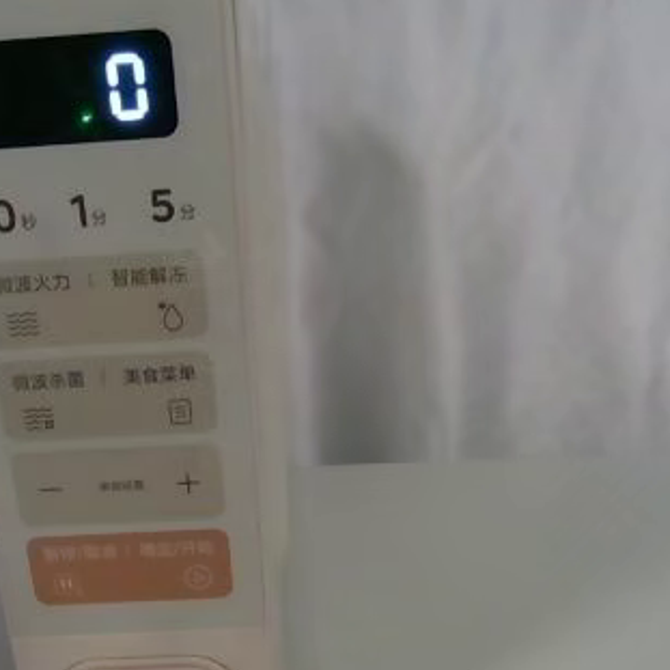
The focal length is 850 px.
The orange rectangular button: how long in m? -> Roughly 0.059 m.
